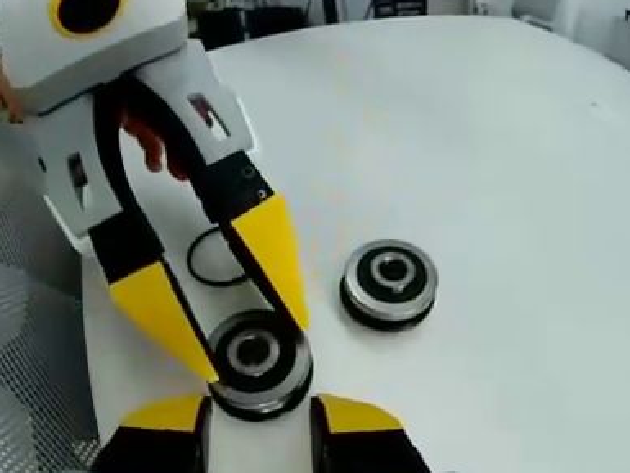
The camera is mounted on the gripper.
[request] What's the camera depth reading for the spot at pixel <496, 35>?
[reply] Looks like 0.583 m.
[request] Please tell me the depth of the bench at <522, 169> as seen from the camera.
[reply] Roughly 0.230 m from the viewpoint.
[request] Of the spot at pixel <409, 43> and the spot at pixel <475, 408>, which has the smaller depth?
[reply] The spot at pixel <475, 408> is nearer the lens.
